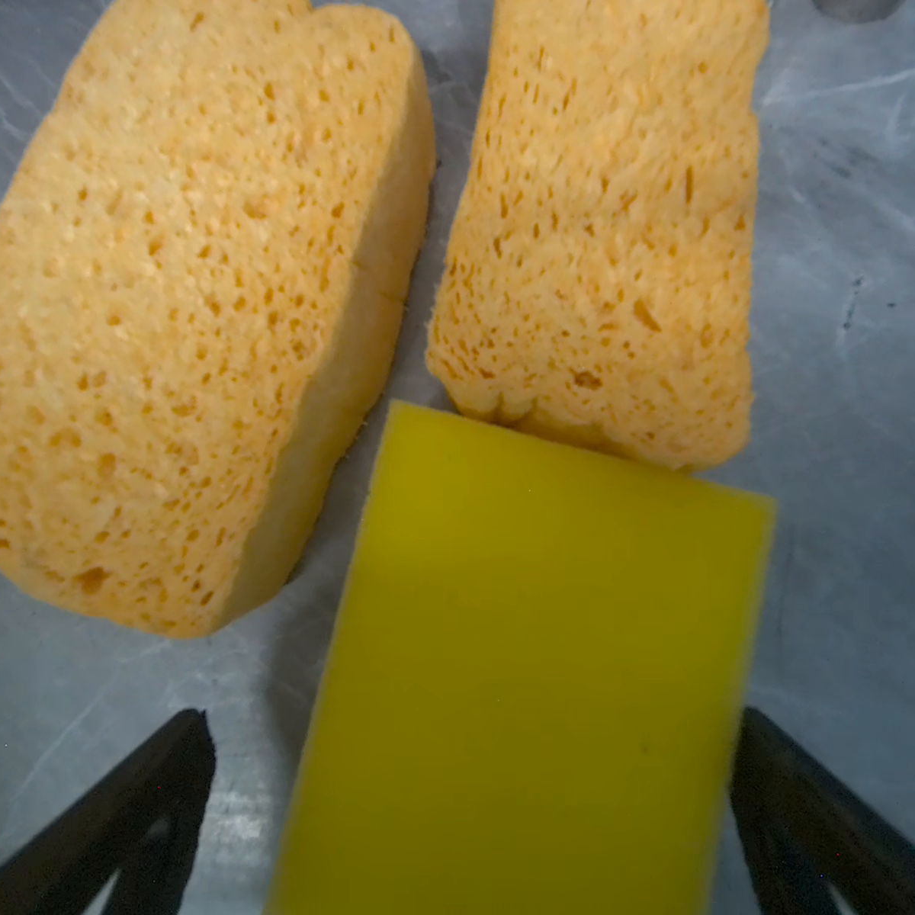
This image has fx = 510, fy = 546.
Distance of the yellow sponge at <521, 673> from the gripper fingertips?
0.7 in away.
